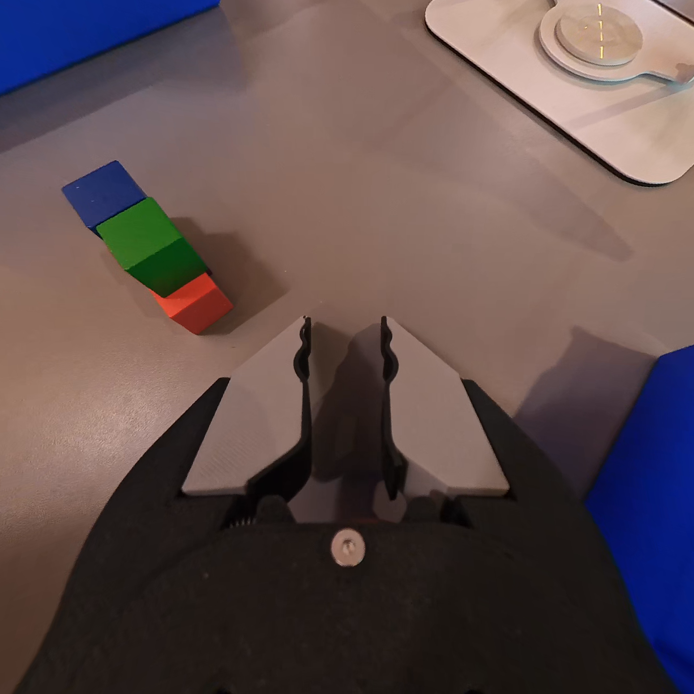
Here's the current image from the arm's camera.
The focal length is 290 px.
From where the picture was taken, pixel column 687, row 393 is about 12.7 cm away.
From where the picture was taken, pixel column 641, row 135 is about 20.0 cm away.
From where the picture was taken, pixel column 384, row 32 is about 22.7 cm away.
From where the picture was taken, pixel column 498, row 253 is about 17.6 cm away.
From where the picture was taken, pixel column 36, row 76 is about 19.6 cm away.
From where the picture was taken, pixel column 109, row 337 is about 15.5 cm away.
